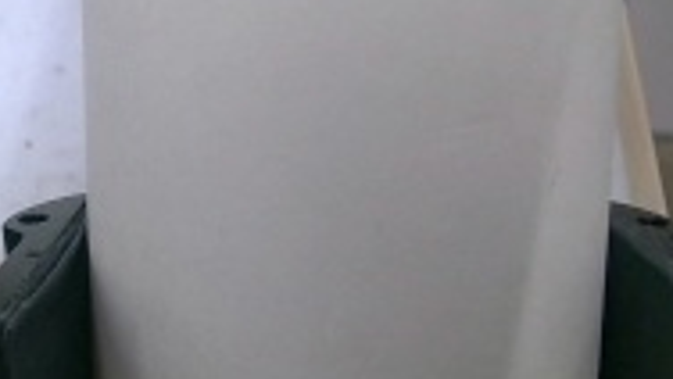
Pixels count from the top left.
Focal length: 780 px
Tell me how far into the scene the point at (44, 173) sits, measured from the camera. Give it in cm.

25.8

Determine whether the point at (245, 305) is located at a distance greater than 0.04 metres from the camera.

Yep.

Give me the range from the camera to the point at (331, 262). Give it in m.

0.071

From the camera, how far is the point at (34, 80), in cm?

27.7

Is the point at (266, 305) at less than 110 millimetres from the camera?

Yep.

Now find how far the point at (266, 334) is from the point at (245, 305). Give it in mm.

3

